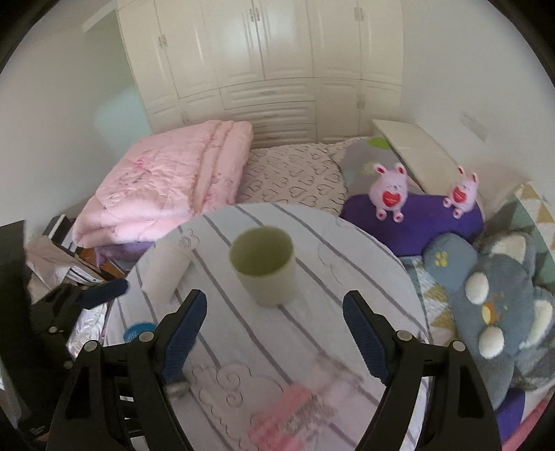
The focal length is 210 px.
Q1. Where along the depth axis is point (246, 118), counting from the camera, in millimeters? Leave out the unit.
A1. 1618

Q2. In the actual world, point (246, 118) is how far from point (126, 263), in millimeters? Leave out the unit.
A2. 1456

Q3. Find the distance between point (273, 90) and the camera. I need it in millimeters. Leave out the unit.
A3. 1421

Q4. Please tell me the depth of point (247, 205) as seen from the camera. I need it in millimeters. Leave out the unit.
A4. 438

Q5. In this picture, how far from the camera is point (412, 88), in millimeters? Leave out the unit.
A5. 1074

Q6. Is point (213, 154) less than 600 mm out from the lens? (Y/N)
A6. N

